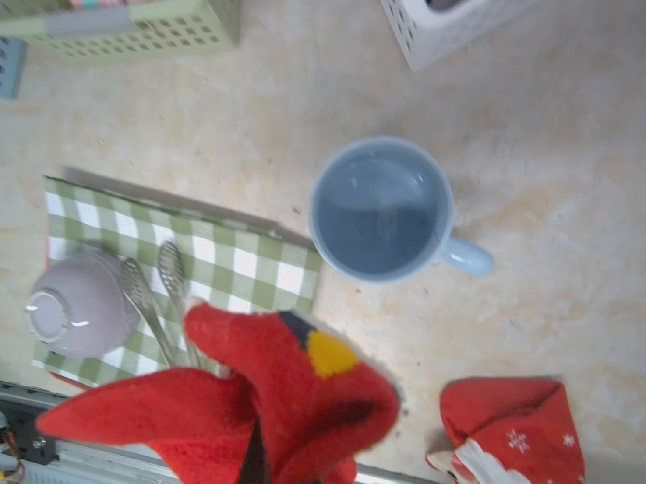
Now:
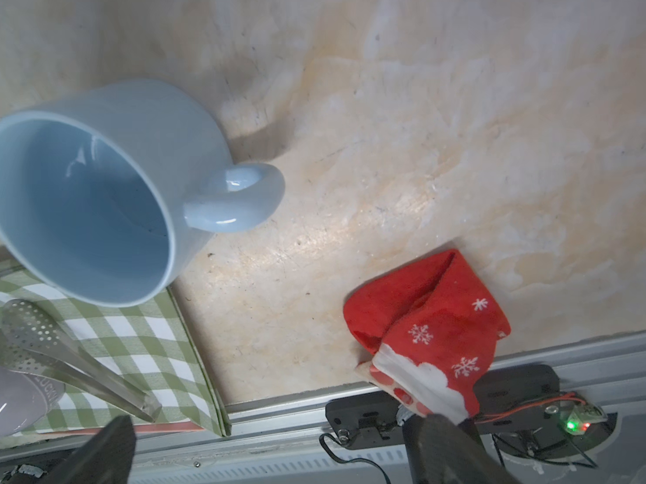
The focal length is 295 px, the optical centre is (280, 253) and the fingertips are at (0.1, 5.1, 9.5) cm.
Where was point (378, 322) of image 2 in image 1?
[473, 417]
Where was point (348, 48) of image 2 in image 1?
[538, 212]
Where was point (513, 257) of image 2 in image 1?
[599, 414]
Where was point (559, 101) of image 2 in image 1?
out of view
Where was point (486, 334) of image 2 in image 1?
[570, 470]
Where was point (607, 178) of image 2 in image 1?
out of view
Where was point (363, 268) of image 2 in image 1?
[475, 364]
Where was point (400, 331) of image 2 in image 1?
[497, 431]
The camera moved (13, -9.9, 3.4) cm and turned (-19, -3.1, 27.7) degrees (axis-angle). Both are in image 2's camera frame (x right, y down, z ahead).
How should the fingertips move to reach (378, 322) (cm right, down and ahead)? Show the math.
Same point in image 1: (473, 417)
Lens distortion: small
Without the rotation = (473, 417) rotated by (19, 3.1, -27.7) degrees = (513, 209)
Parallax in x = 513 - 378 = 135 px
Pixels from centre = 513 - 280 = 233 px
Depth = (focal length · move right - pixels from centre · move ahead) / parallax = (295 · 13 - 233 · 3.4) / 135 = (3835 - 792.2) / 135 = 3042.8 / 135 = 22.5 cm
Right of the camera ≈ 7.5 cm
Down from the camera ≈ 5.0 cm
Offset = (right, down, depth) - fingertips = (7.5, 5.0, 22.5) - (0.1, 5.1, 9.5) = (7.4, -0.1, 13.0) cm
Would closing now pinch that exact spot? no
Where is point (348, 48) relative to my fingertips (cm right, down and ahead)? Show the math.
Same point in image 1: (538, 212)
Lens distortion: small
Without the rotation = (538, 212) rotated by (19, 3.1, -27.7) degrees = (535, -58)
Parallax in x = 535 - 348 = 187 px
Pixels from centre = 535 - 280 = 255 px
Depth = (focal length · move right - pixels from centre · move ahead) / parallax = (295 · 13 - 255 · 3.4) / 187 = (3835 - 867) / 187 = 2968 / 187 = 15.9 cm
Right of the camera ≈ 3.7 cm
Down from the camera ≈ -10.3 cm
Offset = (right, down, depth) - fingertips = (3.7, -10.3, 15.9) - (0.1, 5.1, 9.5) = (3.6, -15.4, 6.4) cm
Would closing now pinch that exact spot? no
